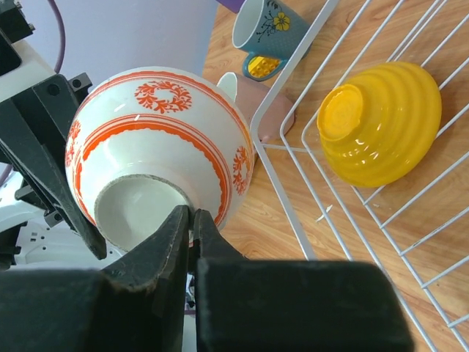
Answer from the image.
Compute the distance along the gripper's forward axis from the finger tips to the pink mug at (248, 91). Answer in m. About 0.277 m
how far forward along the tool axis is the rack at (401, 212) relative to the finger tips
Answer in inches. About 3.2 in
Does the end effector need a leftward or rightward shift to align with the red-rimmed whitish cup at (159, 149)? Left
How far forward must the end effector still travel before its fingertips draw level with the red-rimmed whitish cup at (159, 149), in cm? About 1.7 cm
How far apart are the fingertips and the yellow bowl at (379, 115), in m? About 0.209 m
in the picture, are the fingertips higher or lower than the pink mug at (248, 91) Lower
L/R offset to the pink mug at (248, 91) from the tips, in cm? Right by 6.3 cm
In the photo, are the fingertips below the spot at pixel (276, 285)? No
